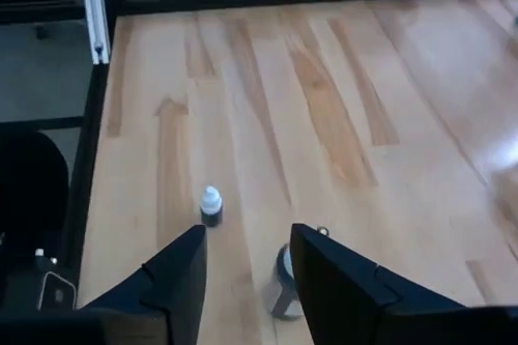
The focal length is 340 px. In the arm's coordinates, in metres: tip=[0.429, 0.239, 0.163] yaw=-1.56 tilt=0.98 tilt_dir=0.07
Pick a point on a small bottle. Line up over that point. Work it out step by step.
Small bottle: pixel (210, 200)
Going straight down, the gripper lands at: (258, 343)
Error right in the picture ≈ -0.033 m
Error up in the picture ≈ 0.097 m
Picture right, in the arm's axes = (cos(yaw), sin(yaw)) = (cos(-1.56), sin(-1.56)) = (0.011, -1.000)
Picture up, in the arm's axes = (-sin(yaw), cos(yaw)) = (1.000, 0.011)
Move = error right × picture right + error up × picture up = -0.033 × (0.011, -1.000) + 0.097 × (1.000, 0.011) = (0.097, 0.034) m
Target = tip + move = (0.429, 0.239) + (0.097, 0.034) = (0.526, 0.273) m
Distance to move = √(0.097² + 0.034²) = 0.103 m
Lined up before the move (within 0.02 m)? 0.103 ≥ 0.02, so no
